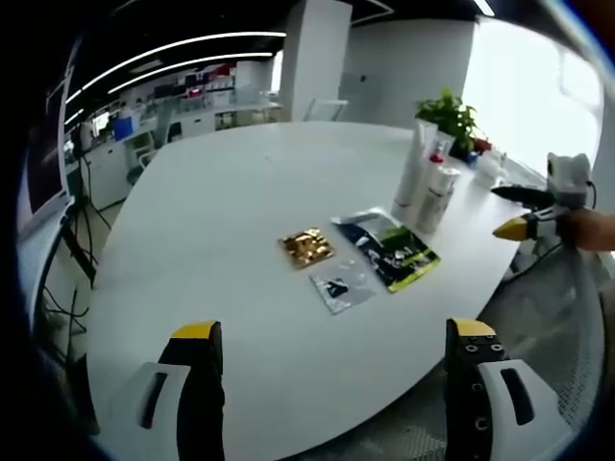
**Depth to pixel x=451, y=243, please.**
337 millimetres

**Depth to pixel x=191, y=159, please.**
532 millimetres

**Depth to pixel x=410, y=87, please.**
2067 millimetres

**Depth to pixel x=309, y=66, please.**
1989 millimetres

